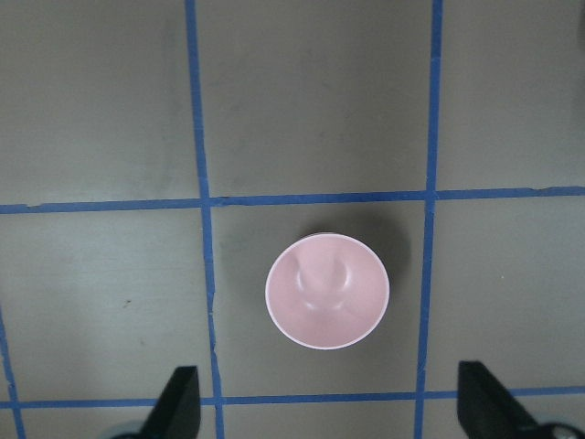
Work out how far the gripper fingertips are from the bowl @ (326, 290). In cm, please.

30.7 cm

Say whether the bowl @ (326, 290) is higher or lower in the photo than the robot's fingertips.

higher

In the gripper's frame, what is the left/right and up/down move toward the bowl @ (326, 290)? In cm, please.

2.1 cm to the right, 5.0 cm down

